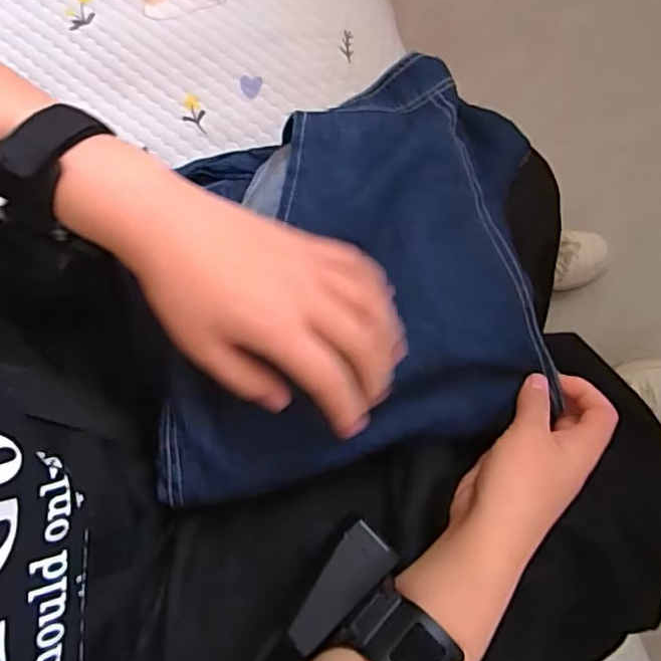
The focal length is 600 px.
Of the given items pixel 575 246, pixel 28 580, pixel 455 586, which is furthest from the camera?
pixel 575 246

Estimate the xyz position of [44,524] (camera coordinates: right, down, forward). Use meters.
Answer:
(-0.130, 0.088, 0.277)

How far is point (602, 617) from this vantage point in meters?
0.405

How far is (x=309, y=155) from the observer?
39.0cm

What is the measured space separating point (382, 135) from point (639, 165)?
31.76 inches

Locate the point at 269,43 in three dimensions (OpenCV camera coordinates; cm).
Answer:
(-5.7, -26.9, 54.7)

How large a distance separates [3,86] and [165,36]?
292mm

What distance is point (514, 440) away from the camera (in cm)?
35.9

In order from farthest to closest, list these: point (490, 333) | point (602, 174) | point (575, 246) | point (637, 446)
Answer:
point (602, 174) → point (575, 246) → point (637, 446) → point (490, 333)

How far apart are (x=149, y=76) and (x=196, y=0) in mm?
86

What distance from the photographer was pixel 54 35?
54.4 cm

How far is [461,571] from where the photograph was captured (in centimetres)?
32.4

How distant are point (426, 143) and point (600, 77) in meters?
0.871

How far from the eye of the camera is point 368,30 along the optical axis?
0.568m

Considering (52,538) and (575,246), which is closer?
(52,538)

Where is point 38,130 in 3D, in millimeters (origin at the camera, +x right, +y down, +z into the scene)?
(-144, -99, 290)

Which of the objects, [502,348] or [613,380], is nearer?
[502,348]

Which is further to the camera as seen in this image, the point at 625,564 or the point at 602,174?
the point at 602,174

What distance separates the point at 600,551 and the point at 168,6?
57.1 centimetres

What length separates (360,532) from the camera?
1.077 ft

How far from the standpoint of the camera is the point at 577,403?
401mm

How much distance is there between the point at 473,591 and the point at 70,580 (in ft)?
0.651

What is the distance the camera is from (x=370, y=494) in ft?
1.276
